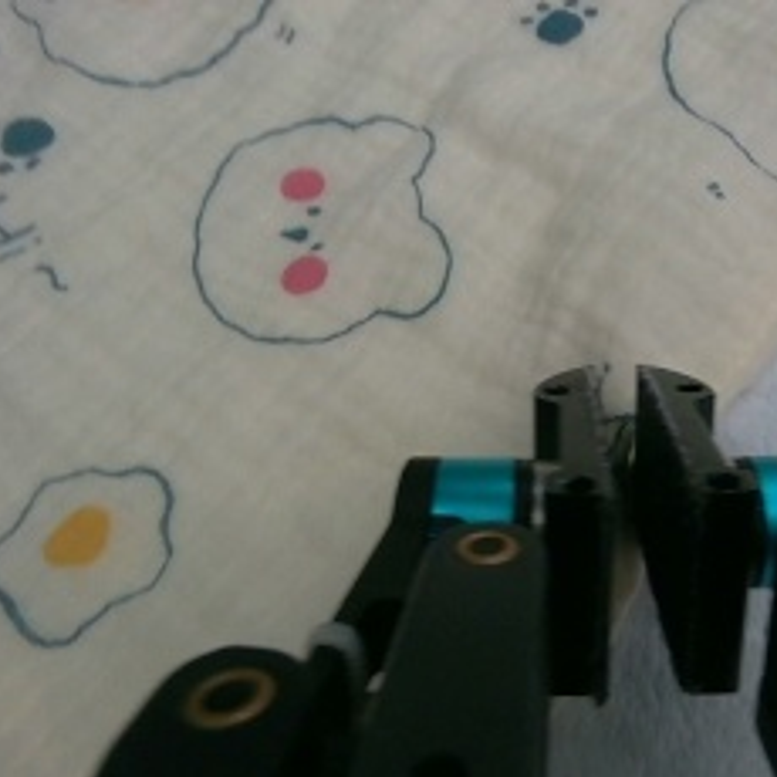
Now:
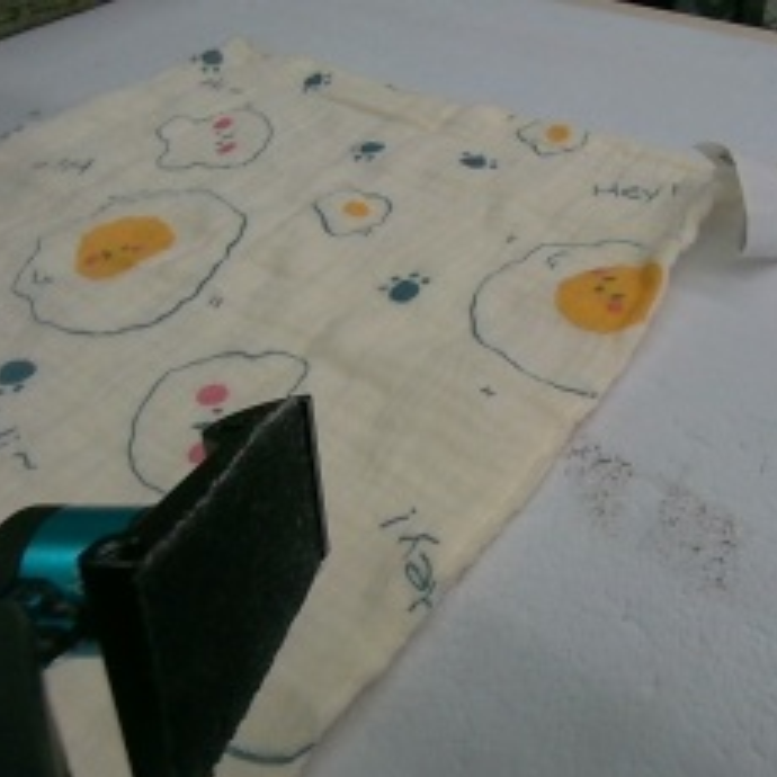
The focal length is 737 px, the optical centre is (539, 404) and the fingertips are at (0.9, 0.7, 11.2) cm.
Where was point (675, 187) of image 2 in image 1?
out of view
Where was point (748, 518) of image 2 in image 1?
out of view
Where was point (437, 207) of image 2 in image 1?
out of view
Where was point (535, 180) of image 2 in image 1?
out of view
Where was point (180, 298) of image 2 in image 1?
[238, 28]
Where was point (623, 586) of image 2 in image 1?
out of view
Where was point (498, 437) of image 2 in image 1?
[732, 265]
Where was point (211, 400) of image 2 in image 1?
[301, 193]
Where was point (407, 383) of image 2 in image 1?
[588, 169]
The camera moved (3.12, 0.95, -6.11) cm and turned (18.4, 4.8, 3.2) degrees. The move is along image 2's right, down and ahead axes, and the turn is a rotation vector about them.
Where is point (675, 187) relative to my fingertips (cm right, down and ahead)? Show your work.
Same point in image 1: out of view, so can't triangulate
Depth ≈ 28.2 cm
Right of the camera = (x - centre x) * depth / focal length = (675 - 539) * 28.2 / 737 = 5.2 cm
Down from the camera = (y - centre y) * depth / focal length = (187 - 404) * 28.2 / 737 = -8.3 cm
From the fingertips = (right, down, depth) - fingertips = (5.2, -8.3, 28.2) - (0.9, 0.7, 11.2) = (4.3, -9.0, 17.0) cm
Between the fingers? no
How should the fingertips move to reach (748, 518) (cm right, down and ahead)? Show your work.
Same point in image 1: out of view, so can't triangulate
Depth ≈ 17.6 cm
Right of the camera = (x - centre x) * depth / focal length = (748 - 539) * 17.6 / 737 = 5.0 cm
Down from the camera = (y - centre y) * depth / focal length = (518 - 404) * 17.6 / 737 = 2.7 cm
From the fingertips = (right, down, depth) - fingertips = (5.0, 2.7, 17.6) - (0.9, 0.7, 11.2) = (4.1, 2.0, 6.4) cm
Between the fingers? no
